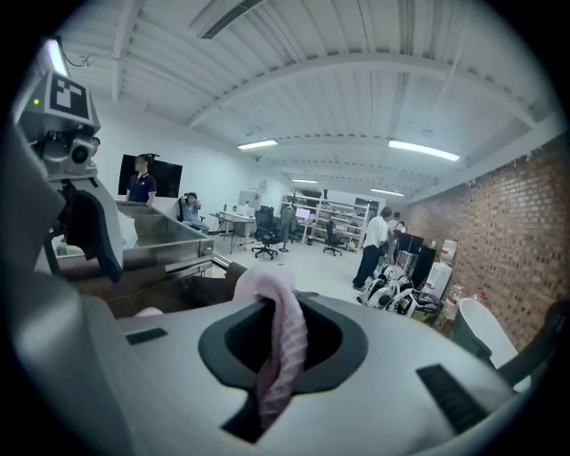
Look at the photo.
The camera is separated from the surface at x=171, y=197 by 2.36 m.
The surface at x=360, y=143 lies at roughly 2.24 m from the camera.
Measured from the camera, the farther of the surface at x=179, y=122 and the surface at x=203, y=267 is the surface at x=179, y=122.
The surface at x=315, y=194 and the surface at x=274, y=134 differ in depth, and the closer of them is the surface at x=274, y=134.
